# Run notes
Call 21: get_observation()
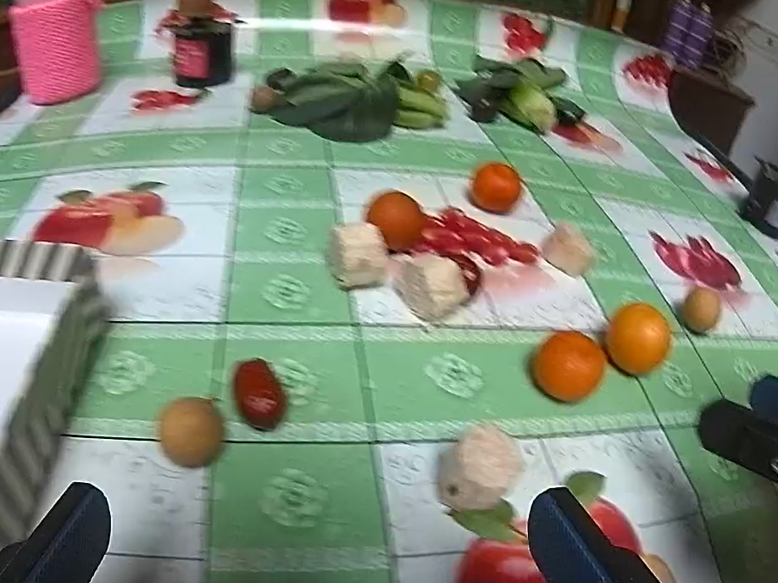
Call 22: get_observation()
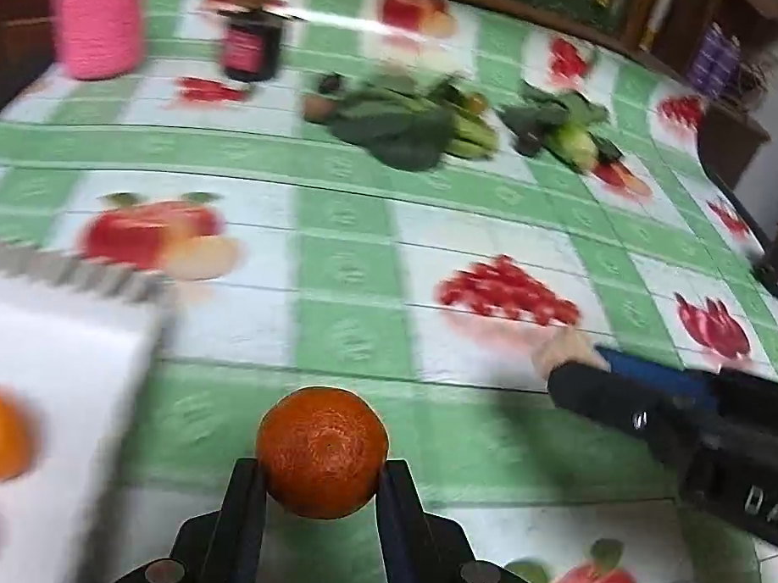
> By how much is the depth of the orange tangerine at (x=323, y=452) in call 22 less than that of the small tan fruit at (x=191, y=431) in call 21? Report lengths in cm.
4.8 centimeters
